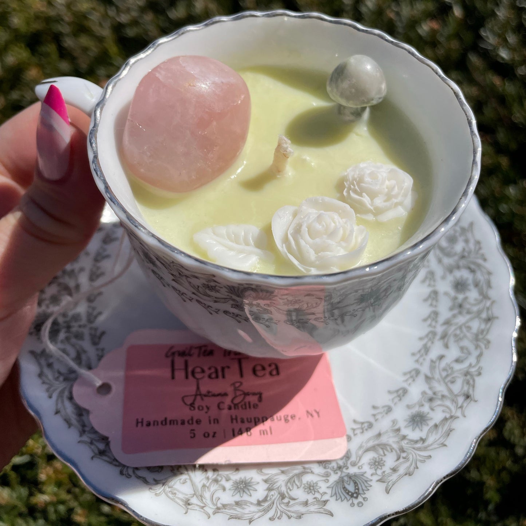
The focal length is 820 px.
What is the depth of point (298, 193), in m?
0.195
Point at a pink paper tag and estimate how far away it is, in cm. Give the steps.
Pixel: (212, 404)
Opposite edges: (73, 389), (342, 418)
Size in pixels = sqrt((342 - 73)^2 + (418 - 389)^2) = 271 px
Physical size ≈ 6.9 cm
Depth = focal length * physical size / size in pixels = 820 * 6.9 / 271 = 20.9 cm
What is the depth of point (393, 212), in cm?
19.1
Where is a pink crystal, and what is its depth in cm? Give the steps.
Pixel: (185, 123)
Opposite edges: (145, 182), (225, 65)
Size in pixels = sqrt((225 - 145)^2 + (182 - 65)^2) = 142 px
Physical size ≈ 3.3 cm
Depth = focal length * physical size / size in pixels = 820 * 3.3 / 142 = 19.1 cm
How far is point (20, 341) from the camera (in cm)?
21.7
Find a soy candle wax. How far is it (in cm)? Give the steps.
Pixel: (289, 186)
Opposite edges: (153, 228), (386, 142)
Size in pixels = sqrt((386 - 153)^2 + (228 - 142)^2) = 248 px
Physical size ≈ 6.0 cm
Depth = focal length * physical size / size in pixels = 820 * 6.0 / 248 = 19.8 cm
